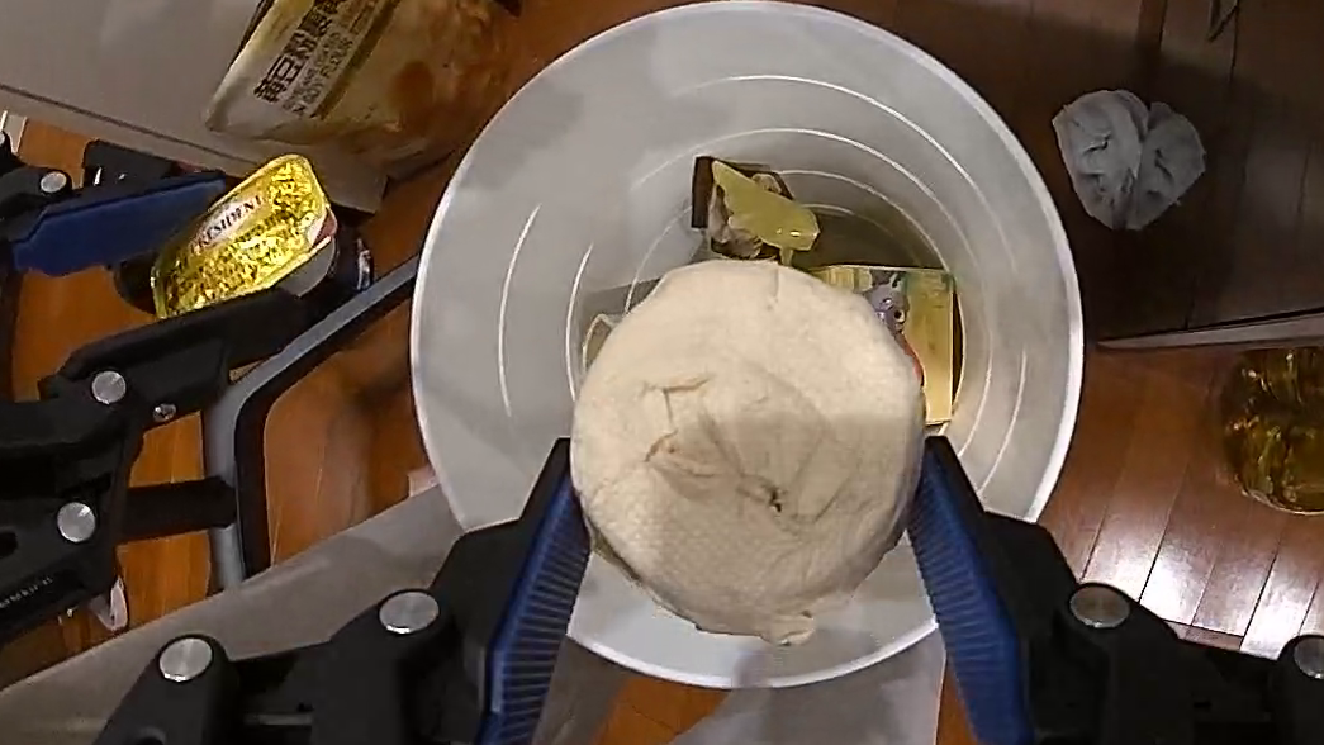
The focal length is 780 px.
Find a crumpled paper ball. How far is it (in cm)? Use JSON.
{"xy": [750, 456], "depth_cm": 10.1}
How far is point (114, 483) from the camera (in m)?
0.096
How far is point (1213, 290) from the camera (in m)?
0.385
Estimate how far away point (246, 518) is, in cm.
73.5
